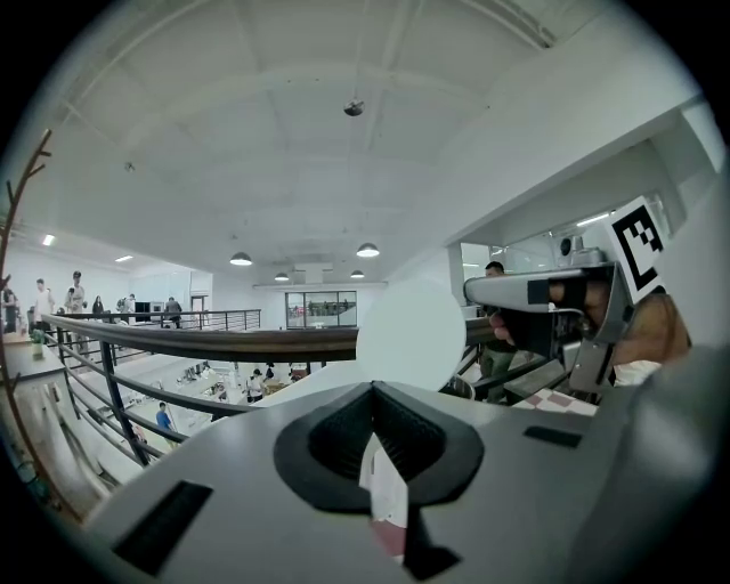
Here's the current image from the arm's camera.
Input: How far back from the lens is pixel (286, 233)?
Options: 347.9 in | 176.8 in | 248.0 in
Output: 176.8 in
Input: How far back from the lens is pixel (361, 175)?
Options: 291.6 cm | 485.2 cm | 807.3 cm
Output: 291.6 cm
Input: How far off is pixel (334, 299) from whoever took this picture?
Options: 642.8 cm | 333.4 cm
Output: 642.8 cm
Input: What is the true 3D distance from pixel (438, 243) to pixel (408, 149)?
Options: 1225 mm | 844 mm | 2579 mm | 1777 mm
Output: 1777 mm
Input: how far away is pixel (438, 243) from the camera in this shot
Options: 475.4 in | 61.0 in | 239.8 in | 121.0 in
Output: 121.0 in
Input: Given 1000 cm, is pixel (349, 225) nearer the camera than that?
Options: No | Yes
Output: Yes
